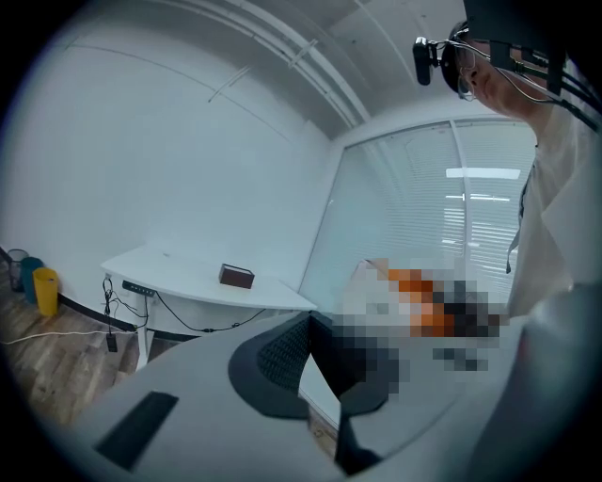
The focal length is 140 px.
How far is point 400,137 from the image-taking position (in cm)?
100.1

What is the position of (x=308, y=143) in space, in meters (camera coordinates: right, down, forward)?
(0.053, -1.186, 1.528)

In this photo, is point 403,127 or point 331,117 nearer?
point 403,127

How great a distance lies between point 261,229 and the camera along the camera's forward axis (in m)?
1.326

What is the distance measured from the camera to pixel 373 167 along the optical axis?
1.143m

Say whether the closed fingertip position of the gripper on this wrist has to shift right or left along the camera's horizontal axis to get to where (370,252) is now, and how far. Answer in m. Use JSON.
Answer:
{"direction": "right", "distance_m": 0.463}

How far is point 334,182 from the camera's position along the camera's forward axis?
1443 millimetres

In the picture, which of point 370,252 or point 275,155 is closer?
point 370,252

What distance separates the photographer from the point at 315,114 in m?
1.535

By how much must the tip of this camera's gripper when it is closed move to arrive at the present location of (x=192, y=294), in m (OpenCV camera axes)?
(-0.517, 0.189, 0.414)

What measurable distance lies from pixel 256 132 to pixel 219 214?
0.868 metres

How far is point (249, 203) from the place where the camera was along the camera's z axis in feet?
4.009

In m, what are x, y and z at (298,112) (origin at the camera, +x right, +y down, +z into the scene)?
(-0.073, -1.572, 1.384)

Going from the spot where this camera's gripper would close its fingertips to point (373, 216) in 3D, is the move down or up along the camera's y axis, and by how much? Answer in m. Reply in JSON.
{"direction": "up", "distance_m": 0.246}

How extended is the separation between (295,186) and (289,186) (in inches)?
3.28

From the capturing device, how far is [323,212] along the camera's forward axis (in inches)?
55.43

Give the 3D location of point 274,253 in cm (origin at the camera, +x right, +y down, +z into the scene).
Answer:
(-31.1, 13.1, 143.0)

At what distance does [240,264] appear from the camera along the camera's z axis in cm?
123.7

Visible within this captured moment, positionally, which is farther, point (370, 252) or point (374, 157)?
point (374, 157)

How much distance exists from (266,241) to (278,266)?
12.22 inches

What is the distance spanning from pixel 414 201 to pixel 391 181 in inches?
10.65

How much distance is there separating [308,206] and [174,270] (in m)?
1.378

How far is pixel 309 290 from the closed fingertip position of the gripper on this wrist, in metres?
1.193

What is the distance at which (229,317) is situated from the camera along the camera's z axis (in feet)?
3.752

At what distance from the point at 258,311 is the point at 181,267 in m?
0.872
